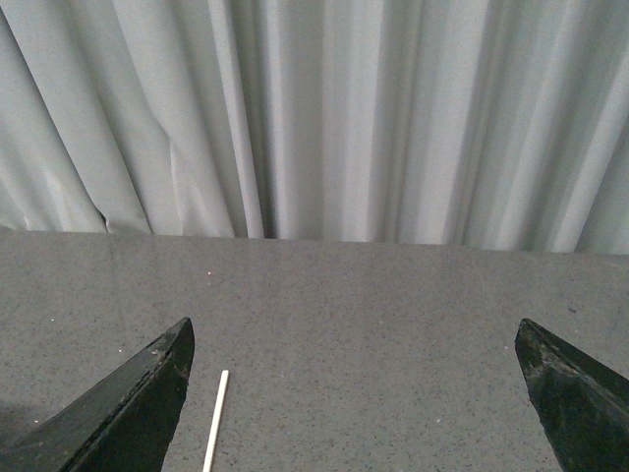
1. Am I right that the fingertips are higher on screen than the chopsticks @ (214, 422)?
Yes.
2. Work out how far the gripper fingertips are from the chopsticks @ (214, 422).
~0.346 metres.
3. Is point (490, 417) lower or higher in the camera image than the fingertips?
Lower.
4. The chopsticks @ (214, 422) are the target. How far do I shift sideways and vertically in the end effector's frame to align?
Left: 0.109 metres and down: 0.282 metres.
